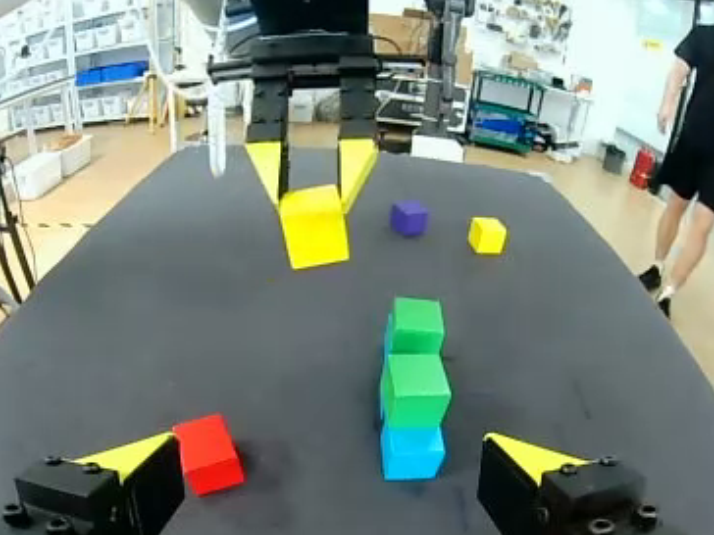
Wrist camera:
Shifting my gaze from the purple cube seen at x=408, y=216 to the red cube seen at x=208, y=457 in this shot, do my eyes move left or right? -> left
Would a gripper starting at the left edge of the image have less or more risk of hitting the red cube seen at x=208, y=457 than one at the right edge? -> more
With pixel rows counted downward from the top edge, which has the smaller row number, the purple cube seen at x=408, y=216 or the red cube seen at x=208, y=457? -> the purple cube
